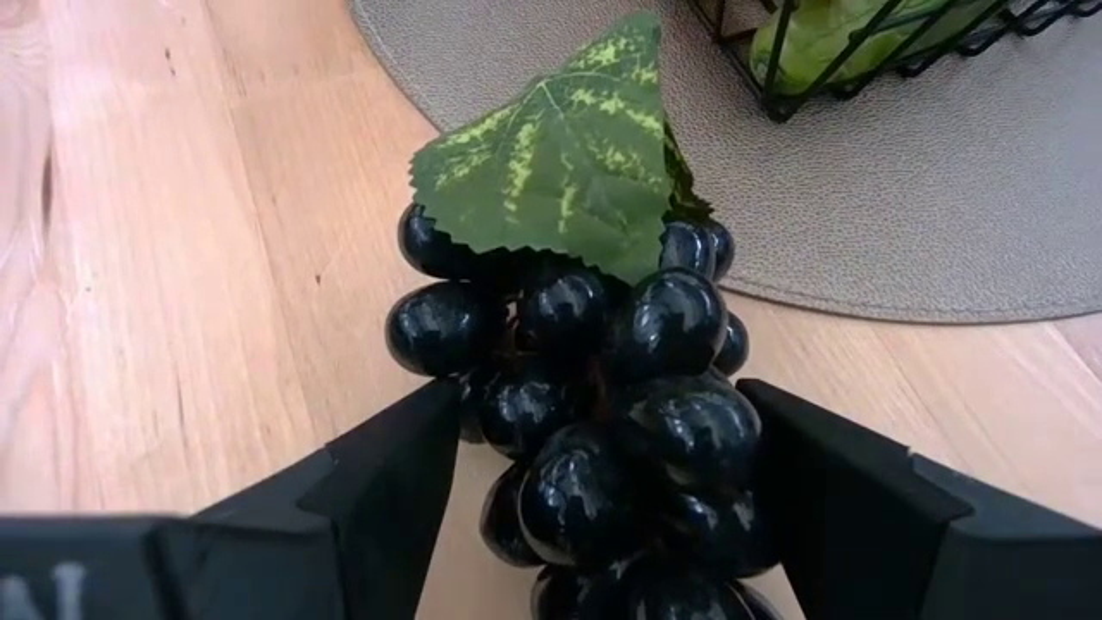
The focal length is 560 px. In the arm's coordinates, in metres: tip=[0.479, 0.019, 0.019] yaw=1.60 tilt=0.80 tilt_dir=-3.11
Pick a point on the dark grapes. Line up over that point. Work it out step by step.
Dark grapes: at (613, 405)
Spot straight below the gripper: (603, 403)
Gap right in the image ≈ 0.000 m
Gap up in the image ≈ -0.006 m
Image right, in the arm's axes = (cos(yaw), sin(yaw)) = (cos(1.60), sin(1.60)) = (-0.029, 1.000)
Image up, in the arm's axes = (-sin(yaw), cos(yaw)) = (-1.000, -0.029)
Move = gap right * image right + gap up * image up = 0.000 * (-0.029, 1.000) + (-0.006) * (-1.000, -0.029) = (0.006, 0.000) m
New position = tip + move = (0.479, 0.019) + (0.006, 0.000) = (0.485, 0.019) m
Length of the move = sqrt(0.006^2 + 0.000^2) = 0.006 m
Lined up before the move (within 0.02 m)? 0.006 < 0.02, so yes
